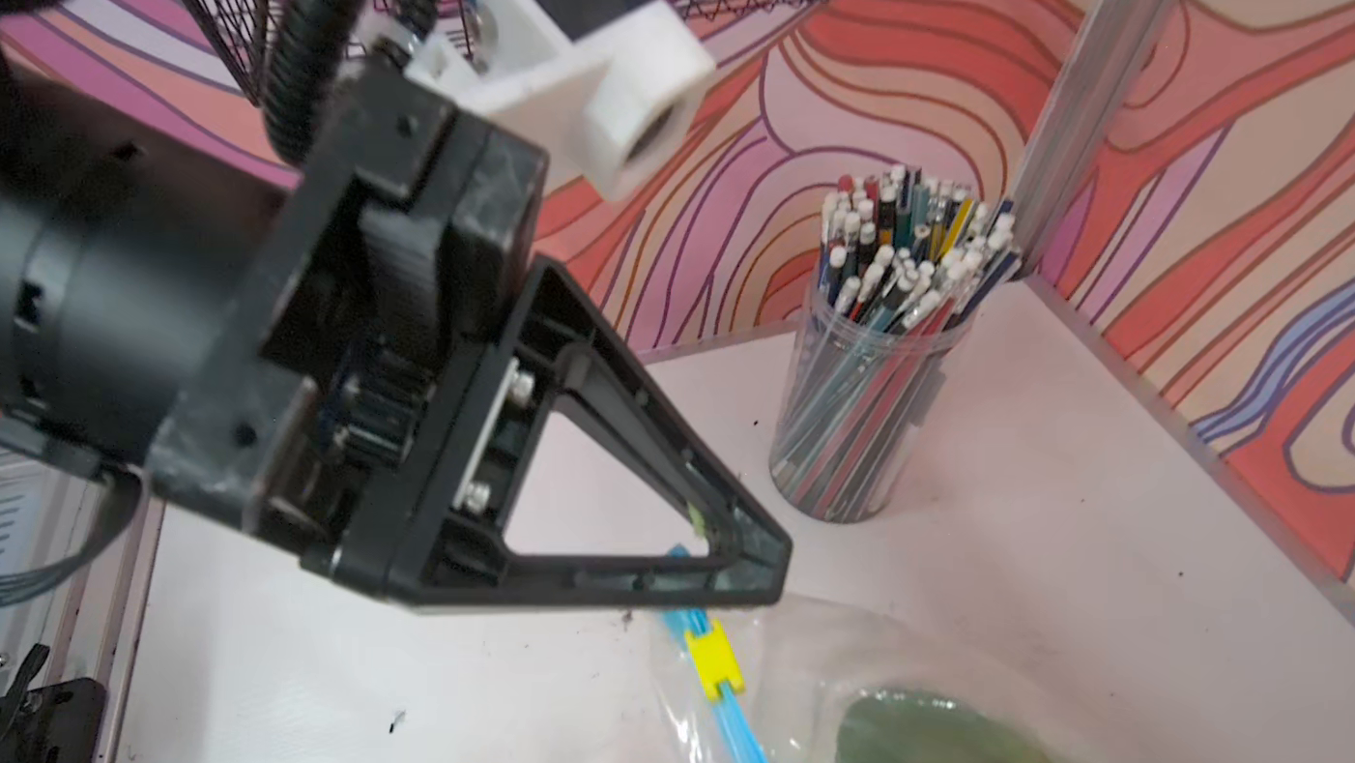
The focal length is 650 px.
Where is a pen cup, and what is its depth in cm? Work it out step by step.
Position in the image: (866, 377)
Edges: (784, 394), (919, 425)
Size in pixels = √((919 - 784)² + (425 - 394)²) = 139 px
Physical size ≈ 7.8 cm
Distance from the camera = focal length × physical size / size in pixels = 650 × 7.8 / 139 = 36.5 cm
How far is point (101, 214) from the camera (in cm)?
10.6
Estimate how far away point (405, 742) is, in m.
0.360
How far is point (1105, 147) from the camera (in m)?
0.506
